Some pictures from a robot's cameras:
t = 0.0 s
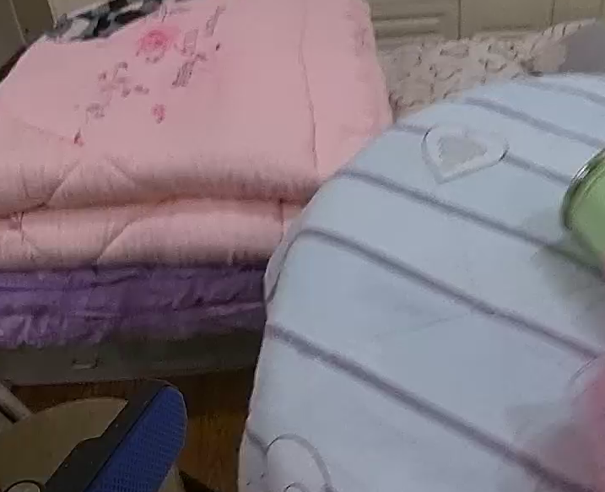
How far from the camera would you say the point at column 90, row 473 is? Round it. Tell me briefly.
8 centimeters.
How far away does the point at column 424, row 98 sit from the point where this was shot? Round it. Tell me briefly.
The point at column 424, row 98 sits about 126 centimeters away.
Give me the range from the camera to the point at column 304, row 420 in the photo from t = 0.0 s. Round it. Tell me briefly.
24 centimeters.
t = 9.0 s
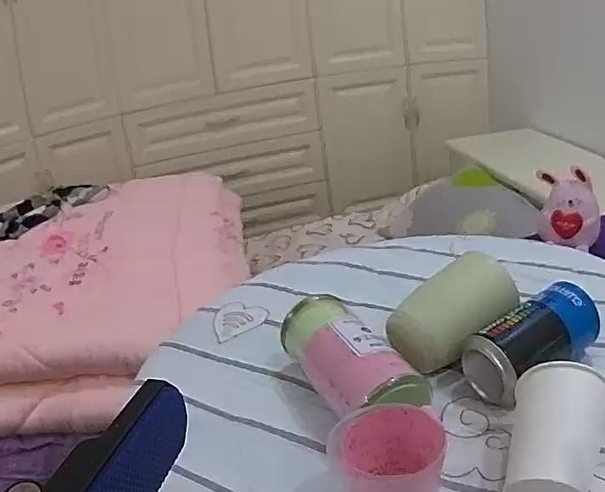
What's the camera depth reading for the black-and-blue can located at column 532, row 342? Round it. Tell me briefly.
About 36 centimeters from the camera.
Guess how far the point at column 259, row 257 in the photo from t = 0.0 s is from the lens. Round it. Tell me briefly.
78 centimeters.
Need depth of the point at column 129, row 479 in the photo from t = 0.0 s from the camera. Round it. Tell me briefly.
About 9 centimeters from the camera.
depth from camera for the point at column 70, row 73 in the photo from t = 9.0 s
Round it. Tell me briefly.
The depth is 186 centimeters.
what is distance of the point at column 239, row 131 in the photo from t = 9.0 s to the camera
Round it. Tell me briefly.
That's 208 centimeters.
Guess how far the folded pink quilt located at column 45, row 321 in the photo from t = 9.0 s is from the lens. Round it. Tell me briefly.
92 centimeters, roughly.
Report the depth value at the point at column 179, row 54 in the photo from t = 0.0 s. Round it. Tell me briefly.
Roughly 98 centimeters from the viewpoint.
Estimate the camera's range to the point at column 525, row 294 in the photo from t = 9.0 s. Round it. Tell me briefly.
Maybe 50 centimeters.
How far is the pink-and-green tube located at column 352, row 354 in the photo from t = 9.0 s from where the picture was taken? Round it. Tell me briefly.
I'd estimate 37 centimeters.
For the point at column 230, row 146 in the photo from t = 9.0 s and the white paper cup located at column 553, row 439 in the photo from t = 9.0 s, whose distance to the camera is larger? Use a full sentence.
The more distant is the point at column 230, row 146 in the photo from t = 9.0 s.
